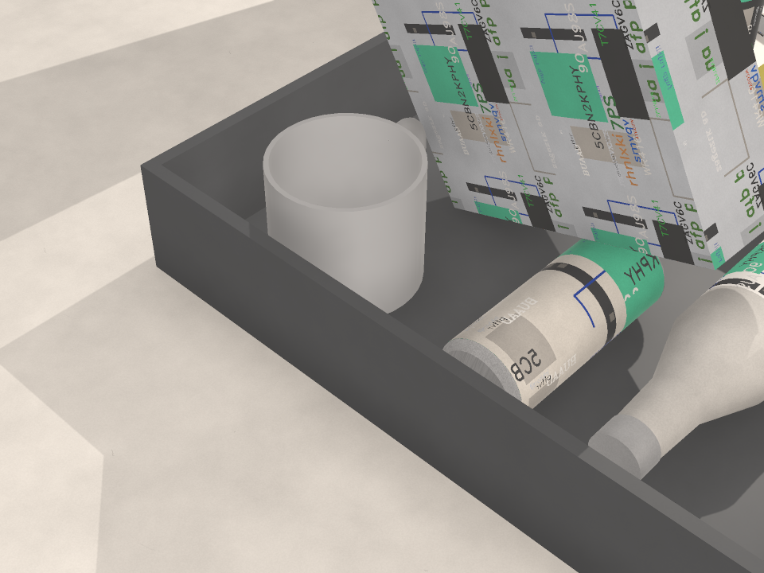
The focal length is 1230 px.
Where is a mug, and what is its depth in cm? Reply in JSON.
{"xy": [352, 178], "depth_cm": 73.5}
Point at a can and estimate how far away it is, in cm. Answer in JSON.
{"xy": [559, 318], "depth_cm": 62.5}
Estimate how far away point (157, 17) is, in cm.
94.5
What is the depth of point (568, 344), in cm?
62.5
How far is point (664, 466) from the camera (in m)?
0.618
